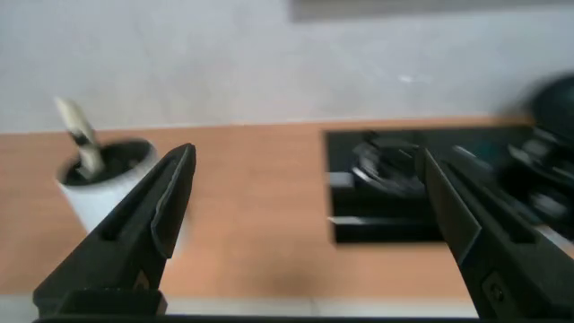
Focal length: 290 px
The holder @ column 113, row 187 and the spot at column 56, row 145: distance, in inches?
27.2 in or so.
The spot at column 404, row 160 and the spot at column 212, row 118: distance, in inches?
23.3 in or so.
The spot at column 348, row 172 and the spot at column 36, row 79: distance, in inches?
38.6 in or so.
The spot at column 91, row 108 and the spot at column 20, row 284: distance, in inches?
23.9 in or so.
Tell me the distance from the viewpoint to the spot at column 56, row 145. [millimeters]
Depth: 912 mm.
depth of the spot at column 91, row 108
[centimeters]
It's 94.3 cm away.
